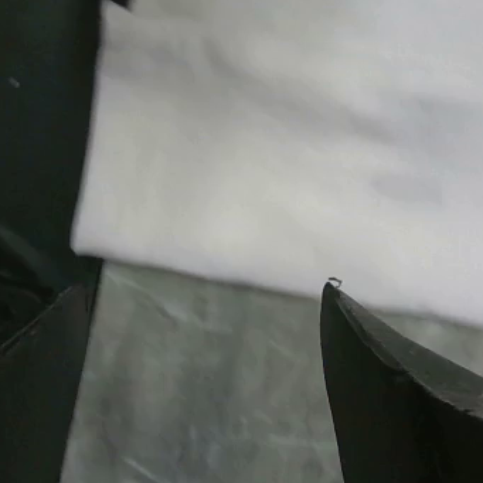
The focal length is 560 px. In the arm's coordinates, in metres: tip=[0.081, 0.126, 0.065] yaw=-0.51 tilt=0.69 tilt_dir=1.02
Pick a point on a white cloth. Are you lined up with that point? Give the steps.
White cloth: pixel (410, 115)
Spot straight below the gripper: (203, 252)
Offset right in the picture ≈ 0.075 m
Offset up in the picture ≈ 0.050 m
Picture right, in the arm's axes = (cos(yaw), sin(yaw)) = (cos(-0.51), sin(-0.51)) = (0.873, -0.488)
Picture up, in the arm's axes = (-sin(yaw), cos(yaw)) = (0.488, 0.873)
Move = offset right × picture right + offset up × picture up = 0.075 × (0.873, -0.488) + 0.050 × (0.488, 0.873) = (0.090, 0.007) m
Target = tip + move = (0.081, 0.126) + (0.090, 0.007) = (0.171, 0.133) m
Length of the move = √(0.090² + 0.007²) = 0.090 m
Lined up (within 0.02 m)? 0.090 ≥ 0.02, so no
